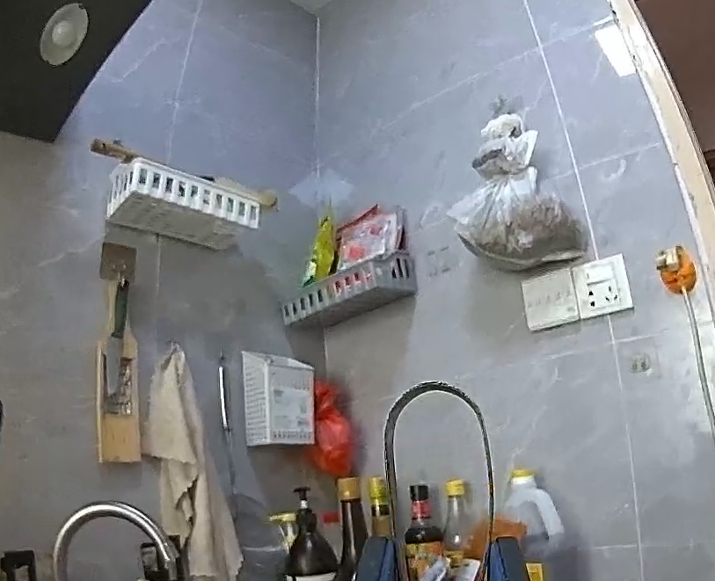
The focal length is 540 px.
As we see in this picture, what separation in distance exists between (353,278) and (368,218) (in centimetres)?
16.7

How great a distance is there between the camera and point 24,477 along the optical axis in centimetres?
61.6

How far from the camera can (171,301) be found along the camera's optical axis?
89.1 centimetres

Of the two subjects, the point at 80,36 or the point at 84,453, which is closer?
the point at 80,36

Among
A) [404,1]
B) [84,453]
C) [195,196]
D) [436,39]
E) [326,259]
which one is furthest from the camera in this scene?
[404,1]

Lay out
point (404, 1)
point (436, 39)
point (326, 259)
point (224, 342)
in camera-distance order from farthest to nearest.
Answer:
point (404, 1) > point (436, 39) > point (326, 259) > point (224, 342)

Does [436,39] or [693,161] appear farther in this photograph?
[436,39]

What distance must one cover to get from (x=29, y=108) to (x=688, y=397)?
106.6cm

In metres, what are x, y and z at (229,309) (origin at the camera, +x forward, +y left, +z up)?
(0.980, 0.236, -0.029)

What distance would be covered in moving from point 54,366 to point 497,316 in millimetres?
699

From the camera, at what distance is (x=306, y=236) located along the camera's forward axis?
3.911 feet

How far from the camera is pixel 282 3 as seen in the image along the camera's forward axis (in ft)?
4.60

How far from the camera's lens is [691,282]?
2.169 ft

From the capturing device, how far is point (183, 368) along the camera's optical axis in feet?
2.75

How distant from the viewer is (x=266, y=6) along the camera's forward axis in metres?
1.34

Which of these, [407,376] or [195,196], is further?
[407,376]

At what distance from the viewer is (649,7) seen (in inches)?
57.77

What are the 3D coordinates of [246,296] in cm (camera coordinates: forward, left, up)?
(102.2, 21.1, -0.7)

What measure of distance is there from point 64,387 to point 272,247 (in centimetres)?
52.3

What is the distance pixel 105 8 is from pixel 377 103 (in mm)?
727

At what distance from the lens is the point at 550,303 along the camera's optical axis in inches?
31.49

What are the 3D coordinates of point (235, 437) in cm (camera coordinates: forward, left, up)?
(89.3, 21.5, -24.4)

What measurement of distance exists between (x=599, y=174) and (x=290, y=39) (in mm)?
949
